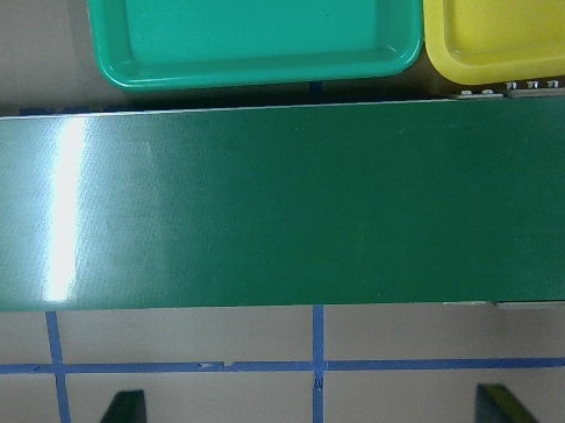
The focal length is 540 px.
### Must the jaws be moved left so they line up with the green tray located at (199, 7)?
yep

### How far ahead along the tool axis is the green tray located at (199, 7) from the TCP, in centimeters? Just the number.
29.0

